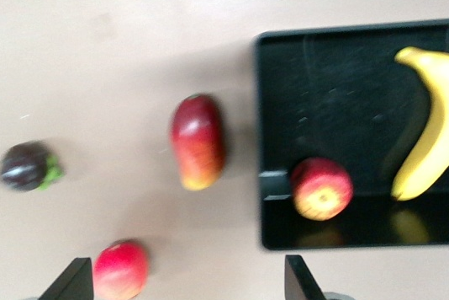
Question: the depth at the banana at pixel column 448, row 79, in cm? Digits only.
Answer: 34.5

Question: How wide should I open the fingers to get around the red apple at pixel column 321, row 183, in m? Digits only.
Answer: 0.070

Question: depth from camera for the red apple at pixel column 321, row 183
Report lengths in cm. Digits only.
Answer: 38.1

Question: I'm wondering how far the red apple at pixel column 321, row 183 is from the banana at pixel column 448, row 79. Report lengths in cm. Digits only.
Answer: 17.3

